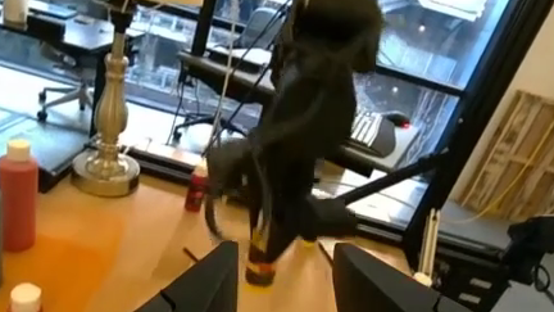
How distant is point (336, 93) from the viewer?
0.313 metres

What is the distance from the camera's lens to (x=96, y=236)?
0.648m

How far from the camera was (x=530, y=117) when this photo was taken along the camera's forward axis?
11.192 ft

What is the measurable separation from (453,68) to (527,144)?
848mm

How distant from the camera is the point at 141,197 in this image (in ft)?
2.601

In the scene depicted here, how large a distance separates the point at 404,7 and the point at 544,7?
9.703 feet

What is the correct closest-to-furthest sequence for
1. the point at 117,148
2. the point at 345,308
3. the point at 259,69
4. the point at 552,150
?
the point at 345,308, the point at 117,148, the point at 259,69, the point at 552,150

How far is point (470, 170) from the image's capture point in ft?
11.834

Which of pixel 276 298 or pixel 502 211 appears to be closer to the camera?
pixel 276 298

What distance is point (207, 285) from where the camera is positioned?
0.247 feet

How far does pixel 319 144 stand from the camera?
329mm

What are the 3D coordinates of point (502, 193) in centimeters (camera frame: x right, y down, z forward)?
(189.9, 32.4, 363.9)

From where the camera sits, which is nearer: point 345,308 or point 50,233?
point 345,308

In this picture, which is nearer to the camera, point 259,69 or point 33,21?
point 259,69

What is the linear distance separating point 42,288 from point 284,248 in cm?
34.1

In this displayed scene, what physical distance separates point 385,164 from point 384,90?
263.6cm

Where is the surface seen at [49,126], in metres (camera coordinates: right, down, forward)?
(-1.582, -0.205, 2.781)

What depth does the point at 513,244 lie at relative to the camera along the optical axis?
917 millimetres

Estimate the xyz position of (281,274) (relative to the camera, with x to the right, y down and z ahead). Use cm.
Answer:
(0.6, 20.5, 70.8)

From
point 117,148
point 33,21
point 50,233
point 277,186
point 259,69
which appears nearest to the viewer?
point 277,186

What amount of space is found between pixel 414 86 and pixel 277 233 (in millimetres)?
3524

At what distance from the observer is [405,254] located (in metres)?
0.893

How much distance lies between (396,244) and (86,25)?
2098 mm
